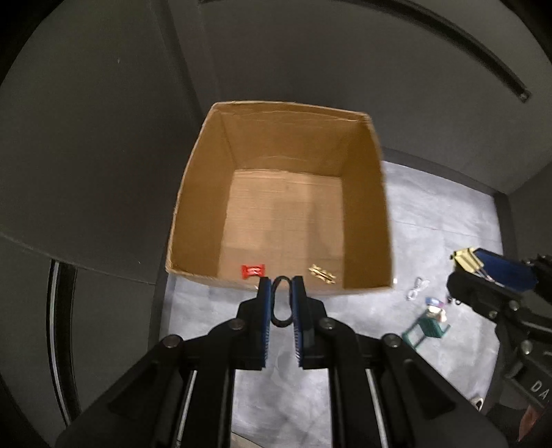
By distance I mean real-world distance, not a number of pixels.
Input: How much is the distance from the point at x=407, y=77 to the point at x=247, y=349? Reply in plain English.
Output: Around 41.1 cm, point to point.
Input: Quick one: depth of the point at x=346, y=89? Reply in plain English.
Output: That's 30.6 cm.
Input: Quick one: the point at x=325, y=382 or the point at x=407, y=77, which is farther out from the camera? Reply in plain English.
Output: The point at x=325, y=382 lies farther out.
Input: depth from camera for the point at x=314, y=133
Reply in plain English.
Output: I'd estimate 37.1 cm.
